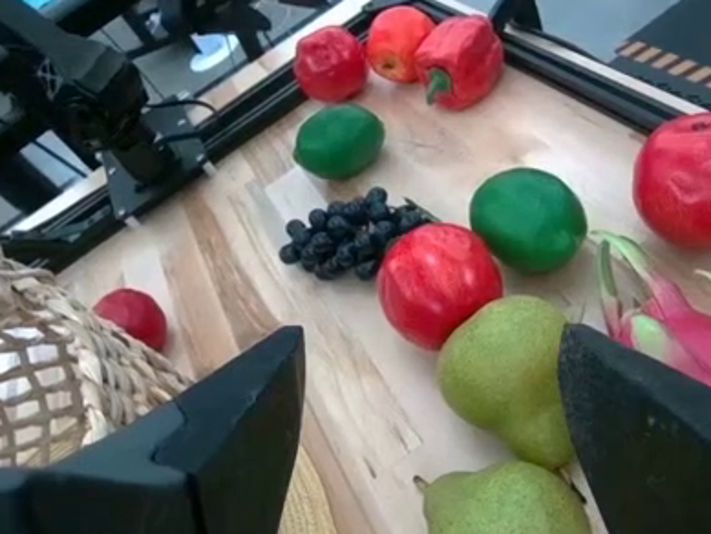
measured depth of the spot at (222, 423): 7.0 cm.
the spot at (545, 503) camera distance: 26.4 cm.
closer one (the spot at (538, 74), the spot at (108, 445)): The spot at (108, 445).
